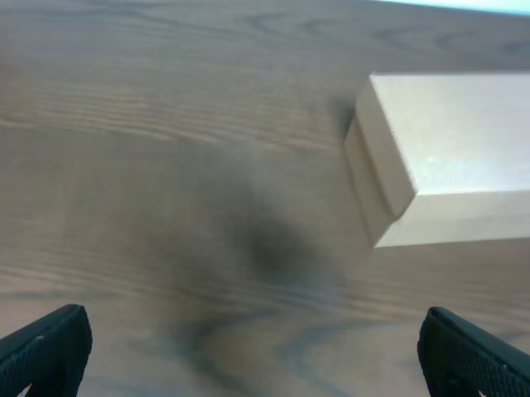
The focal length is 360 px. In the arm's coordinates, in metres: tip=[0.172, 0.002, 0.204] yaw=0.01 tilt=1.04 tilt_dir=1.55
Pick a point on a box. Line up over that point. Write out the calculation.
Box: pixel (474, 147)
Going straight down, the gripper lands at: (235, 395)
Gap right in the image ≈ 0.185 m
Gap up in the image ≈ 0.169 m
Image right, in the arm's axes = (cos(yaw), sin(yaw)) = (cos(0.01), sin(0.01)) = (1.000, 0.010)
Image up, in the arm's axes = (-sin(yaw), cos(yaw)) = (-0.010, 1.000)
Move = gap right × image right + gap up × image up = 0.185 × (1.000, 0.010) + 0.169 × (-0.010, 1.000) = (0.183, 0.171) m
Target = tip + move = (0.172, 0.002) + (0.183, 0.171) = (0.355, 0.173) m
Length of the move = √(0.183² + 0.171²) = 0.250 m
Lined up before the move (within 0.02 m)? 0.250 ≥ 0.02, so no
